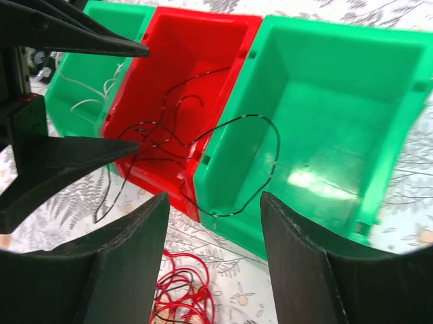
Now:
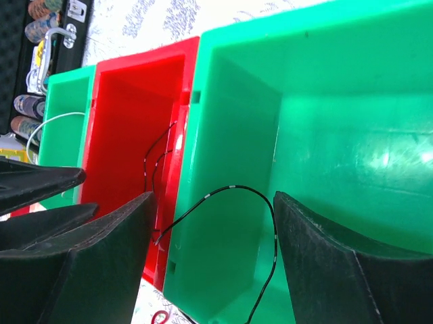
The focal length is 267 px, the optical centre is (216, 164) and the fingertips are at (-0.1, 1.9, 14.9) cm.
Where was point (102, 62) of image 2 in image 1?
[164, 7]
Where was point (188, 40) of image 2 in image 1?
[252, 17]
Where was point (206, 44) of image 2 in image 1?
[267, 23]
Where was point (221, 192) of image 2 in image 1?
[251, 116]
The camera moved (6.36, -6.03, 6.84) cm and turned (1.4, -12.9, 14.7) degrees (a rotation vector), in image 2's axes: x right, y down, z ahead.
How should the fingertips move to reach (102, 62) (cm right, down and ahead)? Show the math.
Same point in image 1: (164, 7)
Lens distortion: small
With the camera's turn undone = (164, 7) rotated by (-1.4, 12.9, -14.7) degrees = (189, 31)
Parallax in x = 189 - 102 = 87 px
Pixels from centre = 189 - 216 = -27 px
Depth = (focal length * move right - pixels from centre * move ahead) / parallax = (267 * 6.36 - (-27) * 6.84) / 87 = (1698.12 - (-184.68)) / 87 = 1882.8 / 87 = 21.6 cm
Right of the camera: about -9.4 cm
Down from the camera: about -8.4 cm
Offset = (right, down, depth) - fingertips = (-9.4, -8.4, 21.6) - (-0.1, 1.9, 14.9) = (-9.3, -10.3, 6.7) cm
If I closed now, would that point be between the fingertips? no
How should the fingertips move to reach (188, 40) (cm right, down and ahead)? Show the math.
Same point in image 1: (252, 17)
Lens distortion: small
With the camera's turn undone = (252, 17) rotated by (-1.4, 12.9, -14.7) degrees = (275, 7)
Parallax in x = 275 - 188 = 87 px
Pixels from centre = 275 - 216 = 59 px
Depth = (focal length * move right - pixels from centre * move ahead) / parallax = (267 * 6.36 - 59 * 6.84) / 87 = (1698.12 - 403.56) / 87 = 1294.56 / 87 = 14.9 cm
Right of the camera = (x - centre x) * depth / focal length = (188 - 216) * 14.9 / 267 = -1.6 cm
Down from the camera = (y - centre y) * depth / focal length = (40 - 164) * 14.9 / 267 = -6.9 cm
Offset = (right, down, depth) - fingertips = (-1.6, -6.9, 14.9) - (-0.1, 1.9, 14.9) = (-1.5, -8.8, 0.0) cm
If I closed now, would that point be between the fingertips? no
